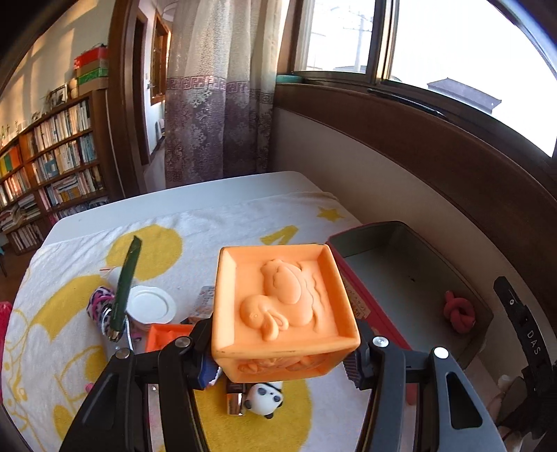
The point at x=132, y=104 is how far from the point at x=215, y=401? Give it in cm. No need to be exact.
194 centimeters
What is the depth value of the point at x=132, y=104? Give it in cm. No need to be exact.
111 centimeters
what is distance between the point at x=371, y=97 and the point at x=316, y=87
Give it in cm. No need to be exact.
23 centimeters
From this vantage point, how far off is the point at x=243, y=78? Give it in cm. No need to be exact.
60 centimeters
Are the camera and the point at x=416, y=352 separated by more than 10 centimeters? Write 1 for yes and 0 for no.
0
